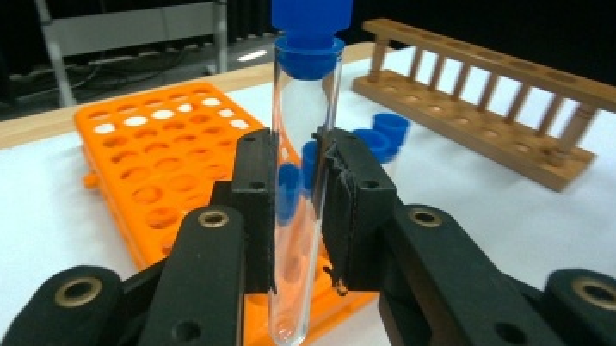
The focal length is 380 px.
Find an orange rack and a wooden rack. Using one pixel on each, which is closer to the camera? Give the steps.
Orange rack: pixel (160, 135), depth ≈ 27.8 cm
Wooden rack: pixel (544, 155), depth ≈ 33.7 cm
Depths: 27.8 < 33.7
Closer to the camera: orange rack
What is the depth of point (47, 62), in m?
1.93
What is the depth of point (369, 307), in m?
0.22
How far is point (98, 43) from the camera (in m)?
1.59
